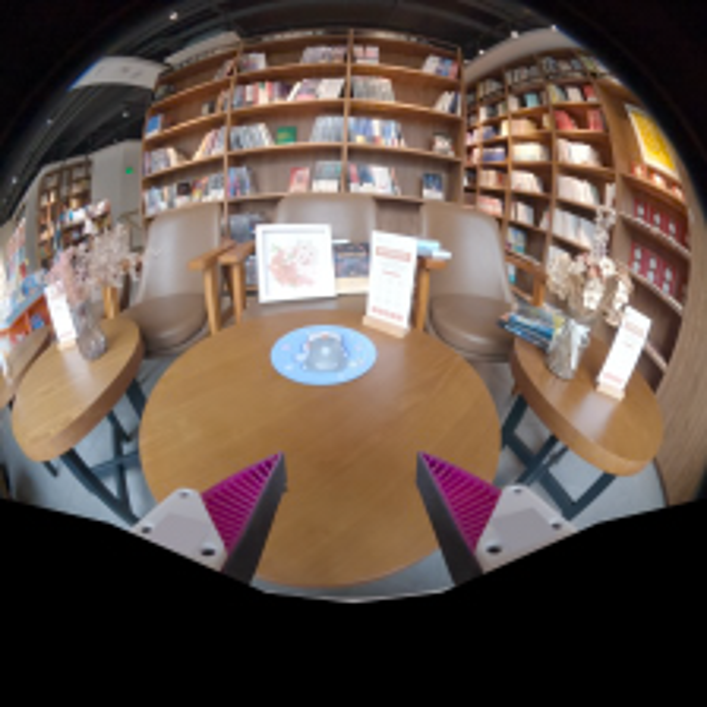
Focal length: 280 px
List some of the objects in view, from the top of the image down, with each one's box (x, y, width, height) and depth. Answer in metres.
- book: [275, 126, 22, 19]; 1.545 m
- book: [287, 167, 22, 26]; 1.814 m
- book: [423, 174, 22, 25]; 1.790 m
- brown leather chair: [221, 193, 155, 126]; 1.088 m
- brown leather chair: [420, 202, 94, 161]; 1.129 m
- brown leather chair: [123, 202, 107, 155]; 0.981 m
- white picture frame: [256, 224, 82, 79]; 0.965 m
- white sign with wooden base: [363, 230, 54, 108]; 0.594 m
- book: [331, 243, 38, 51]; 1.046 m
- glass vase: [546, 312, 51, 67]; 0.453 m
- blue round mat: [271, 325, 105, 60]; 0.549 m

